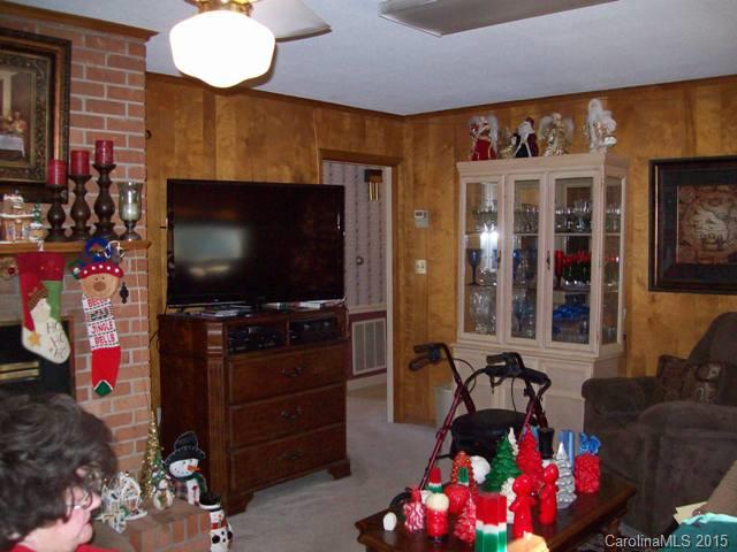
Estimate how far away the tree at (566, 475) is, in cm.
302.6
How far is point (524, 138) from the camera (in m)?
5.003
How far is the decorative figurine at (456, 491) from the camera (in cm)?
293.0
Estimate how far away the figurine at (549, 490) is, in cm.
284.6
